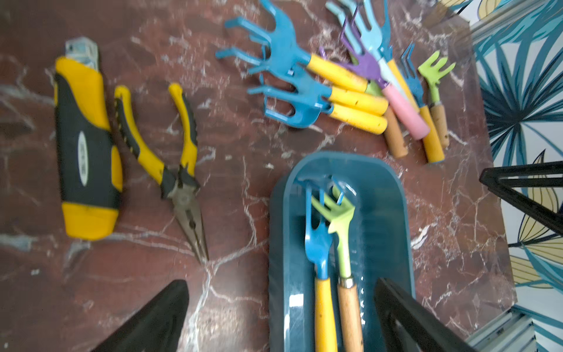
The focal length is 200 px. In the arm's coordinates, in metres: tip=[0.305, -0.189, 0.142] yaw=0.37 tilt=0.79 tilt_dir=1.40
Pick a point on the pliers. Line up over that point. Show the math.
Pliers: at (179, 185)
Where the gripper would land: (226, 248)
Offset right in the image ≈ -0.048 m
Offset up in the image ≈ 0.057 m
Image right, in the arm's axes = (cos(yaw), sin(yaw)) = (cos(0.37), sin(0.37)) = (0.932, 0.362)
Image up, in the arm's axes = (-sin(yaw), cos(yaw)) = (-0.362, 0.932)
Move = offset right × image right + offset up × image up = -0.048 × (0.932, 0.362) + 0.057 × (-0.362, 0.932) = (-0.065, 0.036) m
Target = tip + move = (0.305, -0.189) + (-0.065, 0.036) = (0.240, -0.153) m
Length of the move = √((-0.065)² + 0.036²) = 0.074 m
Lined up before moving (within 0.02 m)? 0.074 ≥ 0.02, so no
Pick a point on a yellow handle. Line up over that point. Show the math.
Yellow handle: at (370, 122)
Where the gripper would land: (226, 248)
Offset right in the image ≈ 0.199 m
Offset up in the image ≈ 0.159 m
Image right, in the arm's axes = (cos(yaw), sin(yaw)) = (cos(0.37), sin(0.37)) = (0.932, 0.362)
Image up, in the arm's axes = (-sin(yaw), cos(yaw)) = (-0.362, 0.932)
Move = offset right × image right + offset up × image up = 0.199 × (0.932, 0.362) + 0.159 × (-0.362, 0.932) = (0.128, 0.220) m
Target = tip + move = (0.305, -0.189) + (0.128, 0.220) = (0.433, 0.031) m
Length of the move = √(0.128² + 0.220²) = 0.255 m
Lined up before moving (within 0.02 m)? 0.255 ≥ 0.02, so no
